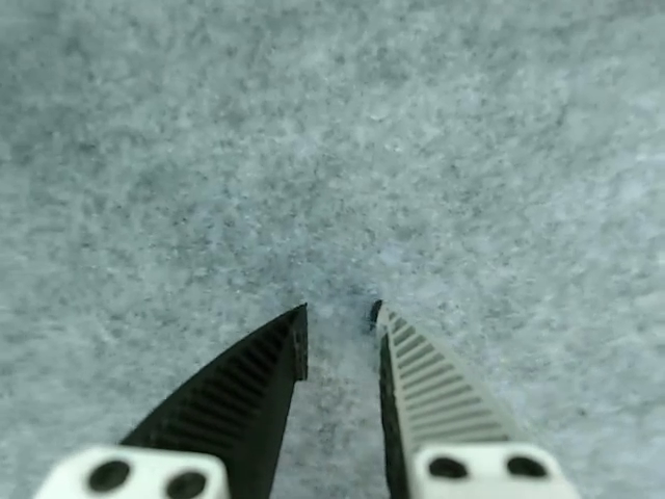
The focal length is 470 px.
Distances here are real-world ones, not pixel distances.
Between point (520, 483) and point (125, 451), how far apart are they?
2.42 inches

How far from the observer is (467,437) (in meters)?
0.082

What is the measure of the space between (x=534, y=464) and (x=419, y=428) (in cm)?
1.9

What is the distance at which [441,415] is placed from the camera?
8.7 cm

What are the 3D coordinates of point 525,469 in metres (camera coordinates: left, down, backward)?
(-0.031, 0.035, -0.076)

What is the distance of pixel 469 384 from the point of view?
0.095 metres

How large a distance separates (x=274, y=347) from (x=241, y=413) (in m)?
0.021

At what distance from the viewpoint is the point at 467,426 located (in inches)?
3.30

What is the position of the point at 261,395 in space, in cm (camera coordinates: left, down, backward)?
(1.4, 3.0, -9.7)

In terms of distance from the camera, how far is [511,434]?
0.082 meters

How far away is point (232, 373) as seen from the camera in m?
0.100

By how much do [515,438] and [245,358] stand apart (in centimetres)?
5.7

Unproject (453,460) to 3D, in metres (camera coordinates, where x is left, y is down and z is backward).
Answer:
(-0.019, 0.033, -0.075)

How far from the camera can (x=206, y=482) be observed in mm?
72

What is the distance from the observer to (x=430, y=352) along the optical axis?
0.339 feet

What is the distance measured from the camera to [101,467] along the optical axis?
73 mm

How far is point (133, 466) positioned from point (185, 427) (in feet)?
0.044

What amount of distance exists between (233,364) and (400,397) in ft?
0.120
